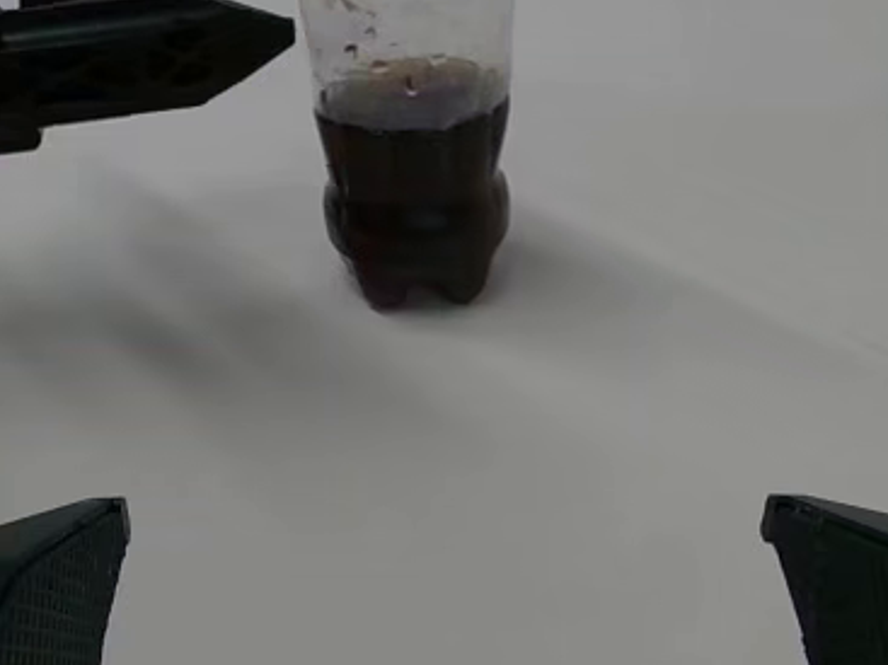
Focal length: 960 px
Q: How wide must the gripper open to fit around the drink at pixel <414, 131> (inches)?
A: 2.2 inches
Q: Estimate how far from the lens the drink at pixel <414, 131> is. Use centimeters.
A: 27.5 centimeters
